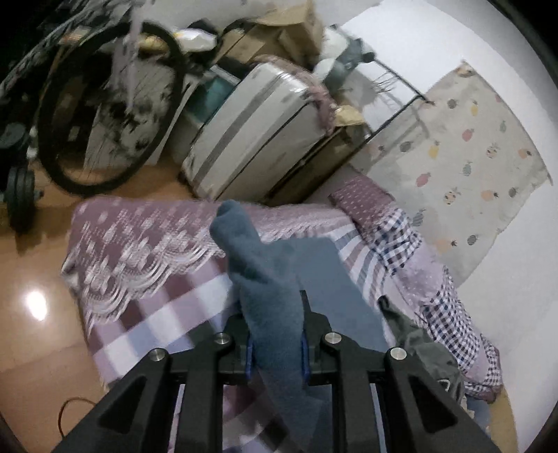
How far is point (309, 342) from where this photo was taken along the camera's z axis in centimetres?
7.4

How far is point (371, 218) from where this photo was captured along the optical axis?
31.48 inches

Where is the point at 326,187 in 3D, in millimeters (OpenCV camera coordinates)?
(324, -335, 1294)

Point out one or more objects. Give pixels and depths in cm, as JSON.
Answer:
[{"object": "grey-green garment", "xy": [419, 341], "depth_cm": 39.6}, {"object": "blue garment", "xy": [276, 314], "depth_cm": 8.1}]

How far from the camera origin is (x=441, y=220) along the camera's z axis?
3.623 feet

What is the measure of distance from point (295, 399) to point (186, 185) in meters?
1.065

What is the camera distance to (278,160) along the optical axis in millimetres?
930

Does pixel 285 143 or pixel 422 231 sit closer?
pixel 285 143

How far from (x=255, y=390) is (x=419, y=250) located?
3.296 ft

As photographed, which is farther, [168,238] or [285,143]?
[285,143]

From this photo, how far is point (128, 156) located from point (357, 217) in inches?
40.29

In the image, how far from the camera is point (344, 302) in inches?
8.65

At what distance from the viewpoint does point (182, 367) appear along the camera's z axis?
2.43 inches

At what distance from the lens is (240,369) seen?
64 mm

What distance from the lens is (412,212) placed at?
3.922 ft

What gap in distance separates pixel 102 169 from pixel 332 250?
0.944 meters

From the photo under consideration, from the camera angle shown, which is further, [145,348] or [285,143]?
[285,143]

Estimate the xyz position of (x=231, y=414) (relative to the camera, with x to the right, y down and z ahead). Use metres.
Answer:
(-0.030, 0.120, 0.111)
